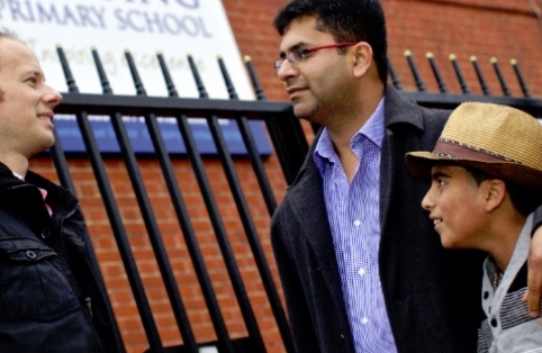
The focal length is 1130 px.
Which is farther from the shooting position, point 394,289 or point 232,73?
point 232,73

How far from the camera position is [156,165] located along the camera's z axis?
8.05m

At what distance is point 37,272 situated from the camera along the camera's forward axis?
2.77m

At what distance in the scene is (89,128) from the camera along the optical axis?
3858 millimetres

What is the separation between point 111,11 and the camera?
8263 mm

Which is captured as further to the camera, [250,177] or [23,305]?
[250,177]

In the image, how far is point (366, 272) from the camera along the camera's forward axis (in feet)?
10.9

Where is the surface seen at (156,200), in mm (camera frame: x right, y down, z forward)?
(-798, 169, 7905)

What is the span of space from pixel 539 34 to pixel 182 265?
625 cm

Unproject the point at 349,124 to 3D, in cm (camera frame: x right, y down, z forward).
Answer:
(25, -17, 360)

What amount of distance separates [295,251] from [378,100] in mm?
581

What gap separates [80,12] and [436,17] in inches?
173

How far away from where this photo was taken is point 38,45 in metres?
7.64

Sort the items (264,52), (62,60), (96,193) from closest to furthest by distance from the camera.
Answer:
(62,60), (96,193), (264,52)

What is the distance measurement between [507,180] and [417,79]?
197 centimetres

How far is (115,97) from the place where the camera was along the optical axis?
12.9ft

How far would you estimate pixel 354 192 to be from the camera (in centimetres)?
349

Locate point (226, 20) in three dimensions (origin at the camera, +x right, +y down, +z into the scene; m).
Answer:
(-0.35, -1.24, 8.96)

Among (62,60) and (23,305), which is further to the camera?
(62,60)

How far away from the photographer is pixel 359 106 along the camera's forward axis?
11.9ft

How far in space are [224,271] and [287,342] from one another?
402 centimetres

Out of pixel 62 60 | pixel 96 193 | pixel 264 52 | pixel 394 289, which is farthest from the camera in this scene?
pixel 264 52

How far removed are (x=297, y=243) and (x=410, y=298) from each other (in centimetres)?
46
